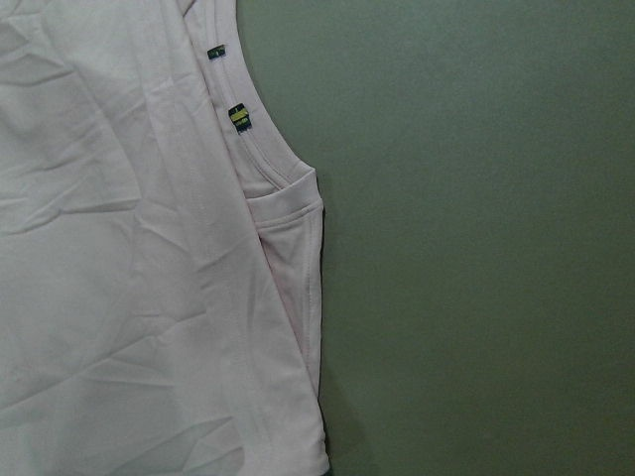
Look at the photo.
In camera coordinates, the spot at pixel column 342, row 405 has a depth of 26.9 cm.
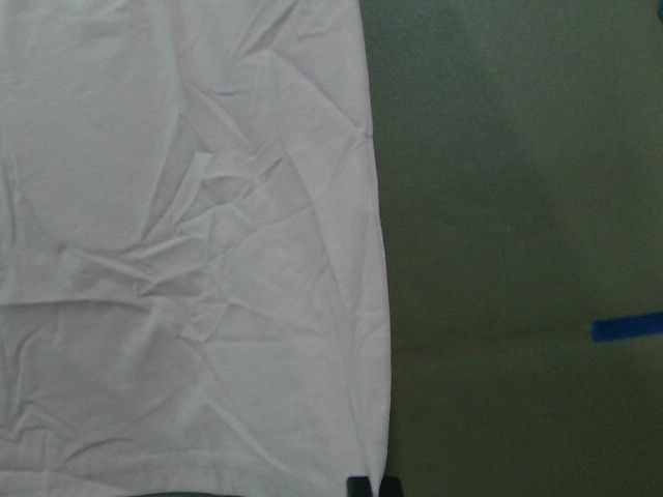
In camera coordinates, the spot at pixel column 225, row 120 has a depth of 25.6 cm.
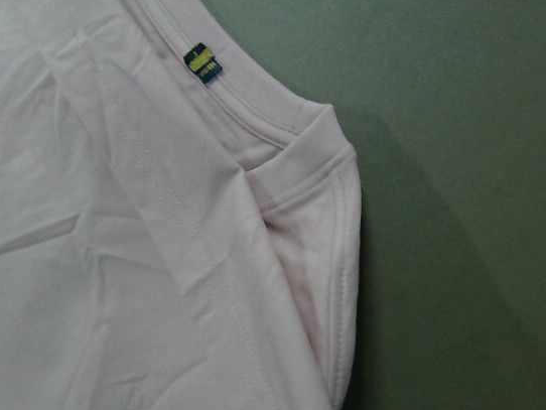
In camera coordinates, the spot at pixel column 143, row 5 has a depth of 22.1 cm.
